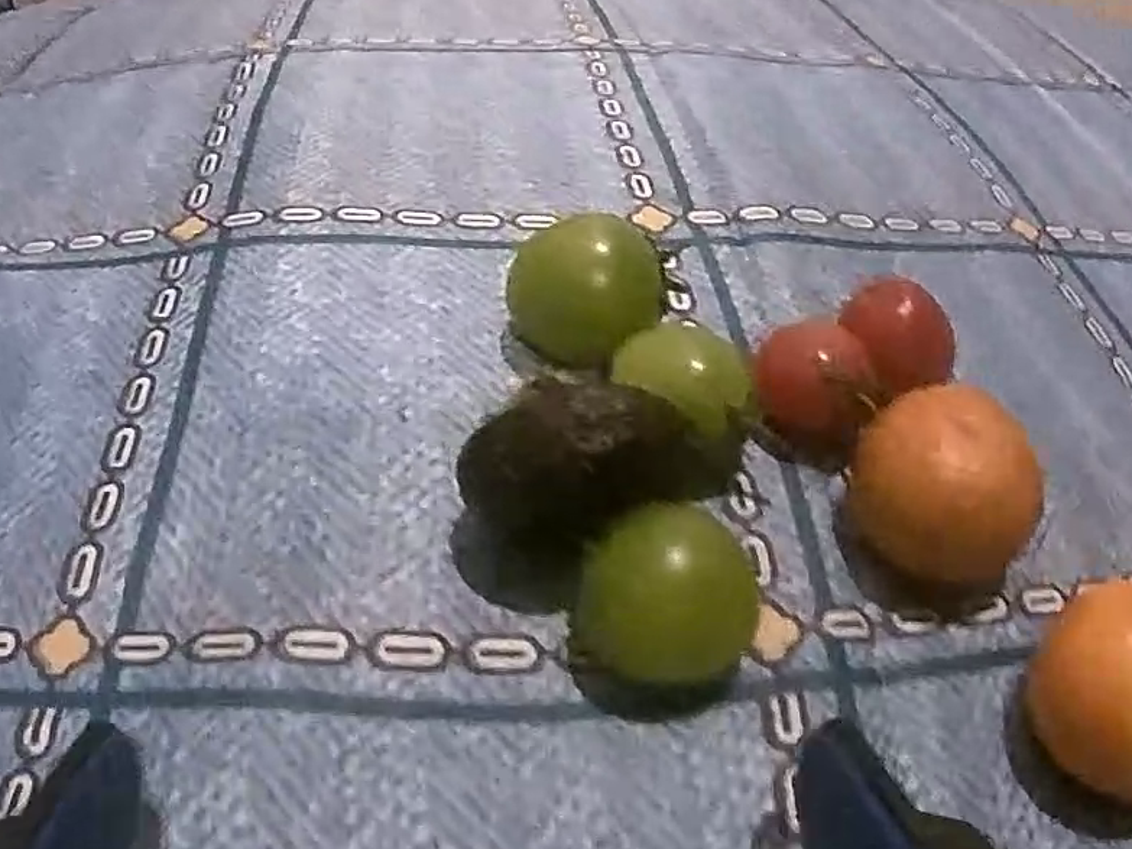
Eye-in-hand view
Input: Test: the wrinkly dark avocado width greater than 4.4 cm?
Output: No.
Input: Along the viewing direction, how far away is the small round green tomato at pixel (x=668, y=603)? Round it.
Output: 13 cm.
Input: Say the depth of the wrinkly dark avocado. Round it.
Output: 14 cm.
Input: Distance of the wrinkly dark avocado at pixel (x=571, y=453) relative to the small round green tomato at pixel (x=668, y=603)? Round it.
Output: 3 cm.
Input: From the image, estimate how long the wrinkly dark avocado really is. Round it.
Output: 4 cm.
